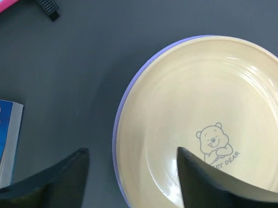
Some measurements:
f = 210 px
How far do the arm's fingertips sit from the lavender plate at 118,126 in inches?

The lavender plate at 118,126 is 1.3 inches away.

